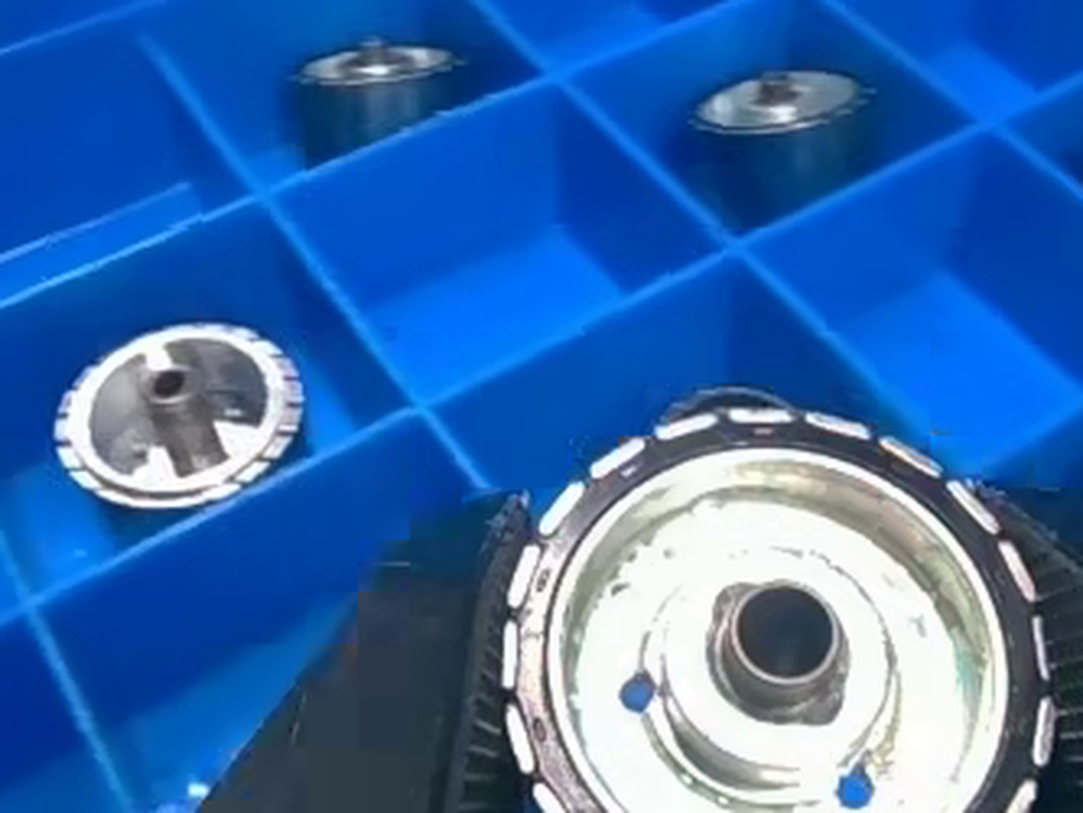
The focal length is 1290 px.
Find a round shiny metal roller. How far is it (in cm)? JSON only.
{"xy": [772, 661], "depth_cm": 7.9}
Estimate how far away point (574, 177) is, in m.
0.22
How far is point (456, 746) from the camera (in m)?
0.07
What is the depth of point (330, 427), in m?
0.20
